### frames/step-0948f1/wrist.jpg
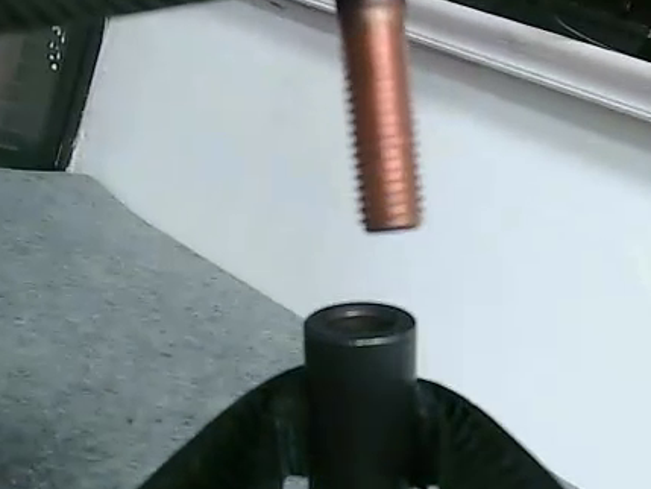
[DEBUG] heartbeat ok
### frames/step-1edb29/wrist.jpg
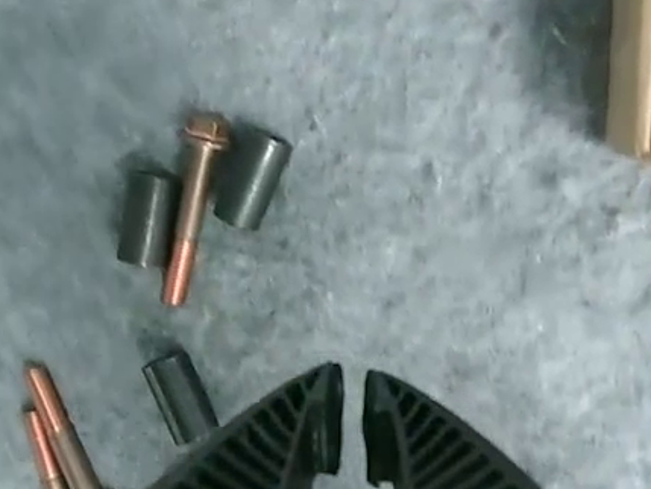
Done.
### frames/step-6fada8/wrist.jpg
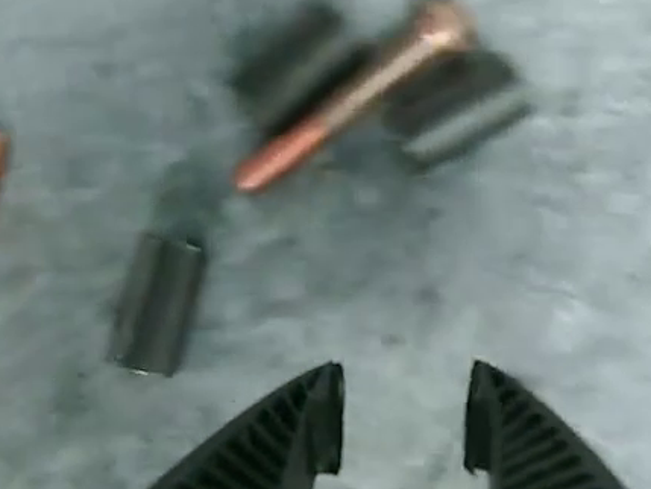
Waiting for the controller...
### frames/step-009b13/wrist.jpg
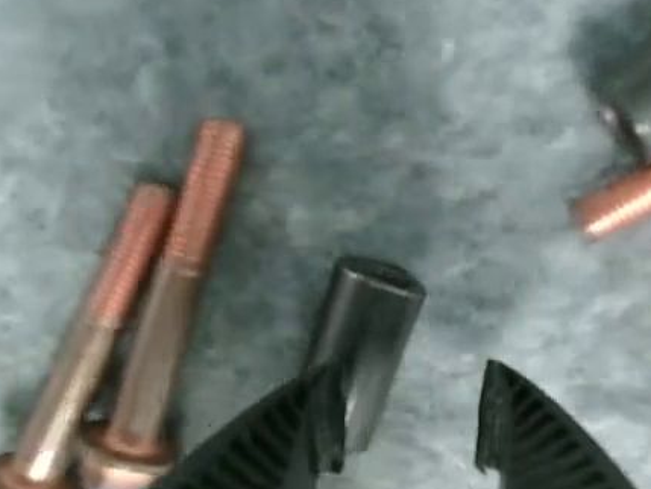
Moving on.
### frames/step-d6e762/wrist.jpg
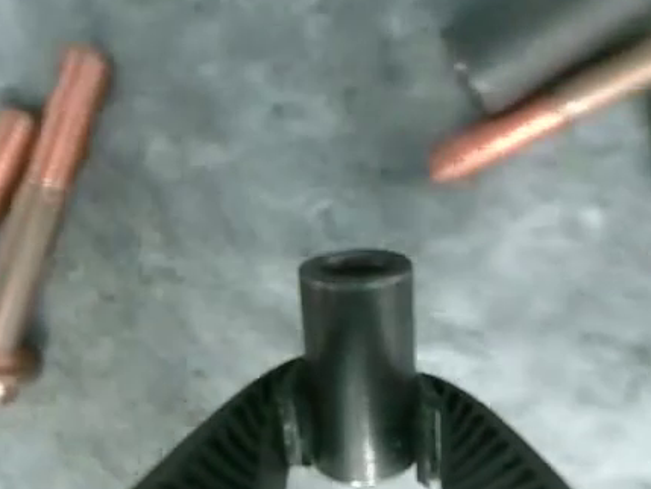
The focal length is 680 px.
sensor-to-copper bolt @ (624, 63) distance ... 12cm
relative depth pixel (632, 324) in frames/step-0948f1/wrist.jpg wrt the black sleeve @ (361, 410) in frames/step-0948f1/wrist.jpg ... 31cm
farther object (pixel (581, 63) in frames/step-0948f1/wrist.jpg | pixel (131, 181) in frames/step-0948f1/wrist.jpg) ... Pixel (131, 181) in frames/step-0948f1/wrist.jpg
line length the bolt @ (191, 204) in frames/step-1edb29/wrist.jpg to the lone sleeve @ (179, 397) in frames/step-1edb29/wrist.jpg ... 8cm
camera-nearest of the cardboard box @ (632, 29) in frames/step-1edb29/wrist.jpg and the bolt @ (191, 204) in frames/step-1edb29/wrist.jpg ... The cardboard box
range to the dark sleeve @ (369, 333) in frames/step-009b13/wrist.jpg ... 12cm
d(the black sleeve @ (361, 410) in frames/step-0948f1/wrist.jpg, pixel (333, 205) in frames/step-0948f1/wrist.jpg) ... 46cm
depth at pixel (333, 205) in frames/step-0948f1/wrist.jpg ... 57cm
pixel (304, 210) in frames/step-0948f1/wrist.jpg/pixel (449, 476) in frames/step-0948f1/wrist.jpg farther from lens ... Pixel (304, 210) in frames/step-0948f1/wrist.jpg
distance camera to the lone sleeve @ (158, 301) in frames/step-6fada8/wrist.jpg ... 18cm
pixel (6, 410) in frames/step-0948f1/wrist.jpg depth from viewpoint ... 32cm
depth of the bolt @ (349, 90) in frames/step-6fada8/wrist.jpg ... 18cm
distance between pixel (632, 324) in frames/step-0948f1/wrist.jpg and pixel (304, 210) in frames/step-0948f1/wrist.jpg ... 28cm
